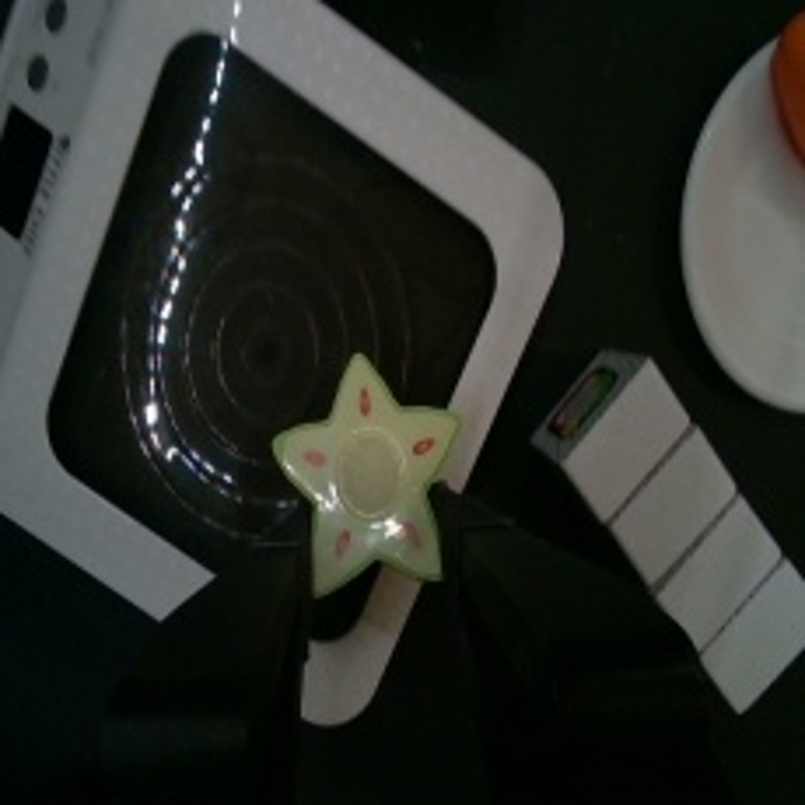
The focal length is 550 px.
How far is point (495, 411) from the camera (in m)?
0.20
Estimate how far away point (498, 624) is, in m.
0.09
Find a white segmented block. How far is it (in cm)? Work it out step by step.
Position in the image: (666, 519)
Endpoints: (647, 483), (699, 530)
Size in pixels = √((699 - 647)² + (530 - 483)²) = 70 px
Actual size ≈ 2.1 cm
Distance from the camera = focal length × actual size / size in pixels = 550 × 2.1 / 70 = 16.5 cm
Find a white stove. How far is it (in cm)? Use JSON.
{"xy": [260, 299], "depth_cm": 20.0}
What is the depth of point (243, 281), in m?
0.20
